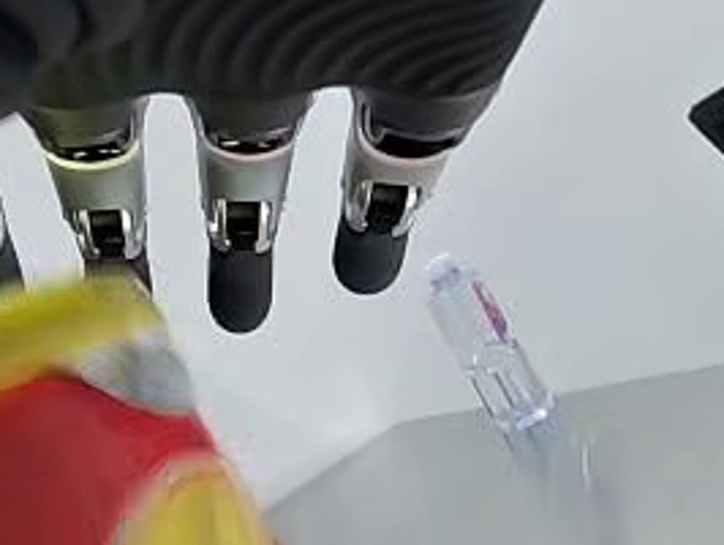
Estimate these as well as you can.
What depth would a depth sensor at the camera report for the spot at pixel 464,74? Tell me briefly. It's about 0.10 m away.
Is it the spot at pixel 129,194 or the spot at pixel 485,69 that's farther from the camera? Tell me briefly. The spot at pixel 129,194 is further away.
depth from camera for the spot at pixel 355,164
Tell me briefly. 0.14 m from the camera.
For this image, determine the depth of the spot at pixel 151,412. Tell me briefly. About 0.08 m from the camera.
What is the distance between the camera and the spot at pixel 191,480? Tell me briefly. The camera is 0.08 m from the spot at pixel 191,480.
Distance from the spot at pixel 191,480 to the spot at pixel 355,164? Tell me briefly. Around 0.07 m.
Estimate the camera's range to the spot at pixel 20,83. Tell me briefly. 0.06 m, roughly.
